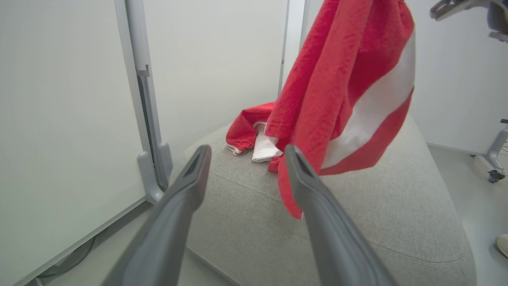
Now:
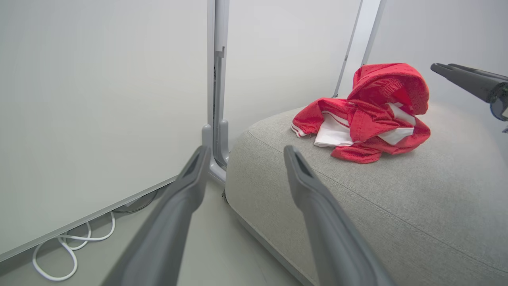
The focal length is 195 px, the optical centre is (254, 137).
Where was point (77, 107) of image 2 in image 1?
out of view
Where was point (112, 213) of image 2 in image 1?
[37, 279]
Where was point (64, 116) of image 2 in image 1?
out of view
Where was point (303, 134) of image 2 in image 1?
[239, 151]
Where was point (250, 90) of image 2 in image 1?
[188, 106]
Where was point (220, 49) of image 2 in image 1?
[142, 68]
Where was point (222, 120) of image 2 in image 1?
[161, 143]
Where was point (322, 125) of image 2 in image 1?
[257, 138]
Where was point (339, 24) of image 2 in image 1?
[271, 30]
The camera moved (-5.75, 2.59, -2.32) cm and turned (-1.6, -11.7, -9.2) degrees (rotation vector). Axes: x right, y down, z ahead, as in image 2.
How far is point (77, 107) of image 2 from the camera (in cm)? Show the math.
In image 1: out of view, so can't triangulate
Estimated depth ≈ 40.6 cm
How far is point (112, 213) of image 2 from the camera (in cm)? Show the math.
In image 1: (37, 279)
Lens distortion: too large to triangulate
Estimated depth ≈ 59.4 cm
